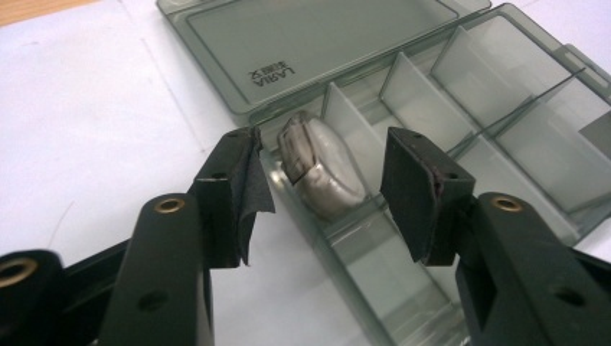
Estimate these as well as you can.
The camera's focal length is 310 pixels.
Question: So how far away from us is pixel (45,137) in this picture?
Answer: About 18.2 cm.

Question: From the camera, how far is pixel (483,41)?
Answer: About 22.5 cm.

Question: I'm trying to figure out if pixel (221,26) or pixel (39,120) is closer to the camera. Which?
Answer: Pixel (39,120).

